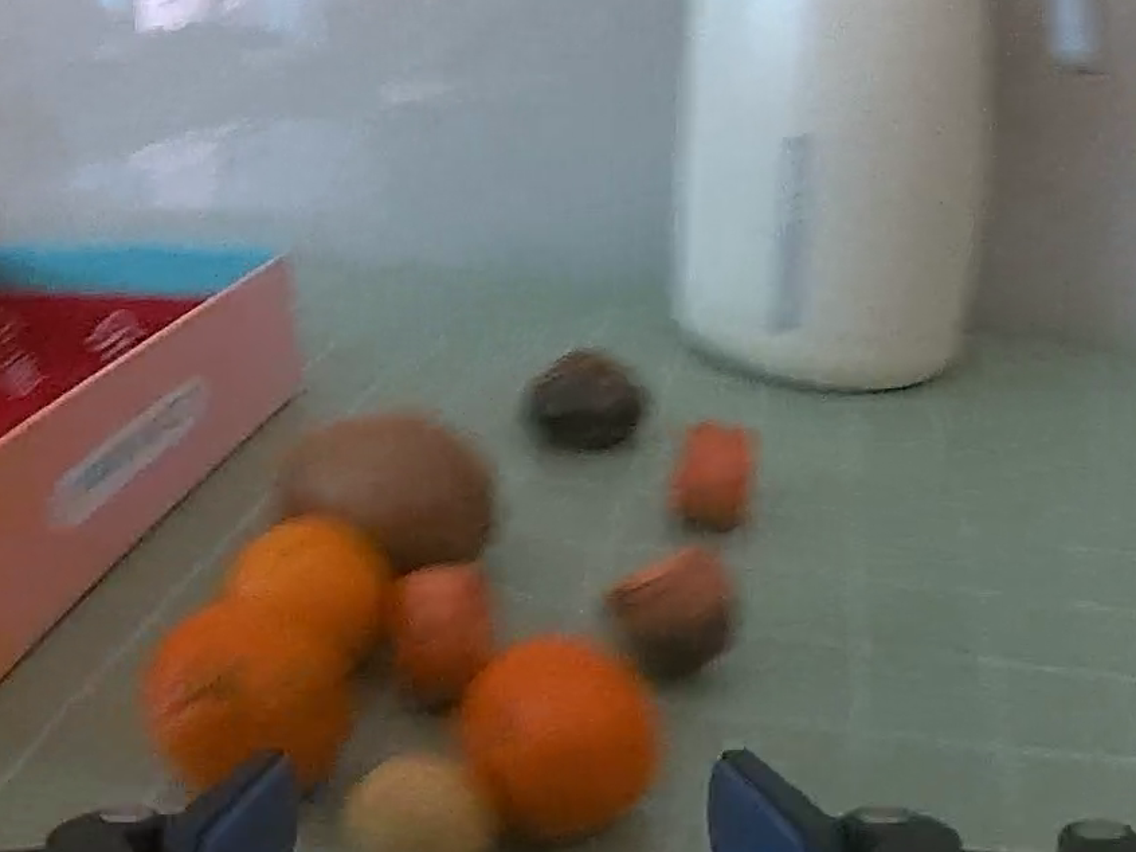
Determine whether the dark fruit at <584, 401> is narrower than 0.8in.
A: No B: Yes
A
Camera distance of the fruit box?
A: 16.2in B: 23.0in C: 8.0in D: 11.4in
D
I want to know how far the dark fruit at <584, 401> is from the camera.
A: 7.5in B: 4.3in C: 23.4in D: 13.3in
D
